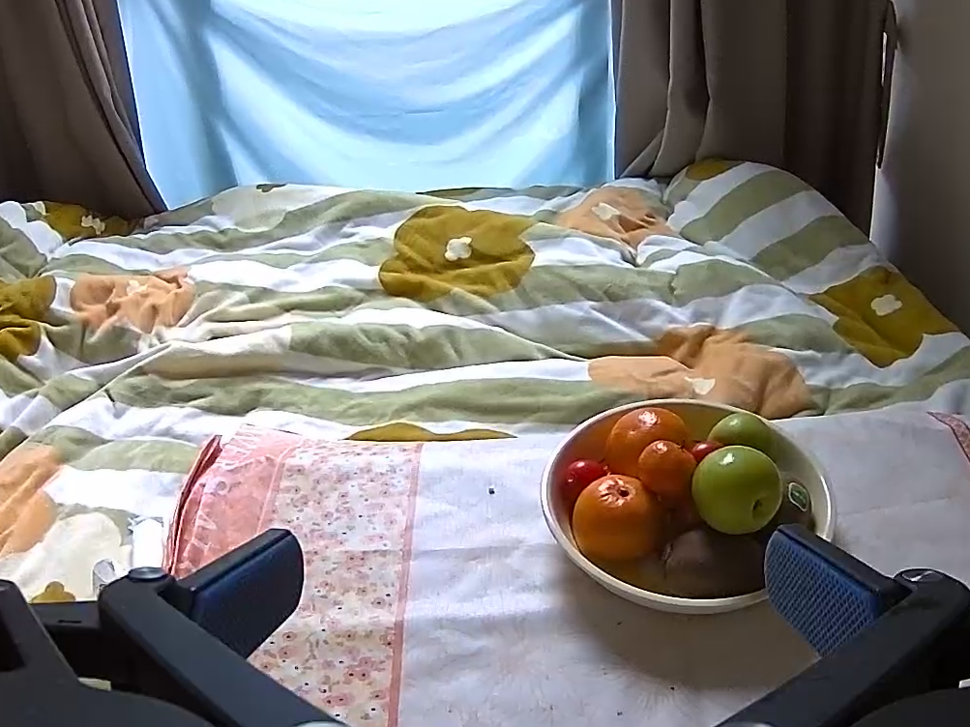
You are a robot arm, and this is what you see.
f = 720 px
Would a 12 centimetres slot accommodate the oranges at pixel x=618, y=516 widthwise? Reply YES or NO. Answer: YES
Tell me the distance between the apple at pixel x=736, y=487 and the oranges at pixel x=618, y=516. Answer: 7.6 centimetres
